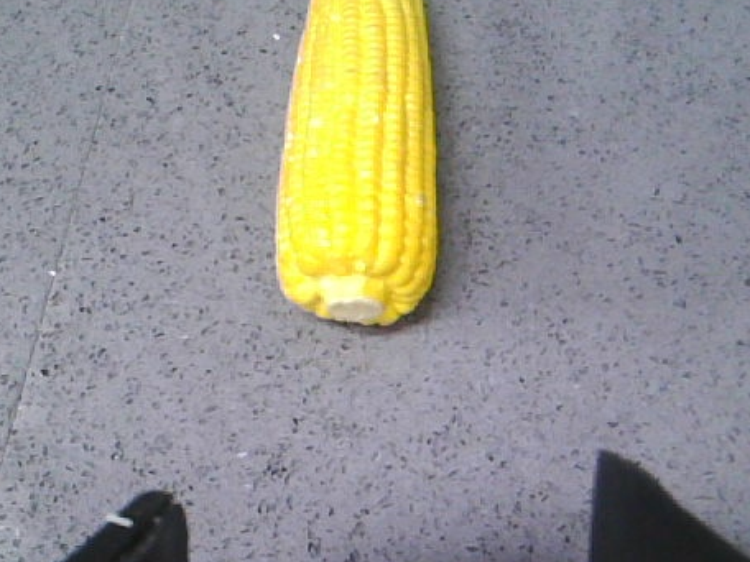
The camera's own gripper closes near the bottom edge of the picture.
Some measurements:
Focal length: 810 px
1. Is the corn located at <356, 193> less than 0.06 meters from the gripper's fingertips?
No
